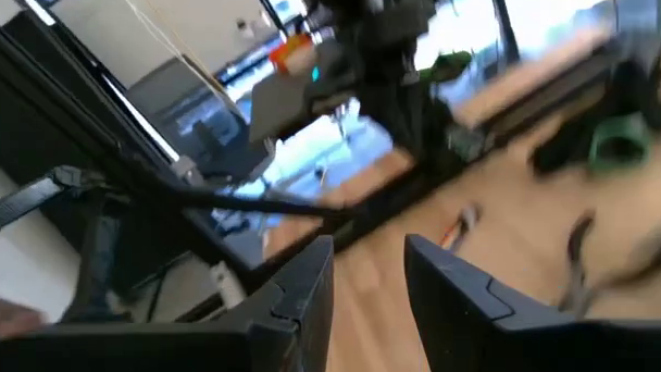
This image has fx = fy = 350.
Along the viewing direction, how far away is pixel (477, 311)? (in cm) Just the number. 6.0
Is pixel (413, 336) more remote from the camera than pixel (42, 45)? (Y/N) N
Is it more than 500 cm from the camera to pixel (553, 24)? (Y/N) N
Of pixel (260, 336) and pixel (328, 259), is the latter farther from the camera? (Y/N) Y
In this image, is pixel (396, 282) over 20 cm away from the camera? (Y/N) Y
Estimate the true distance between pixel (396, 282) and pixel (328, 259). (in cm) Just the number. 39.3
How far from pixel (260, 336) is pixel (477, 311)? (in cm) Just the number. 4.0
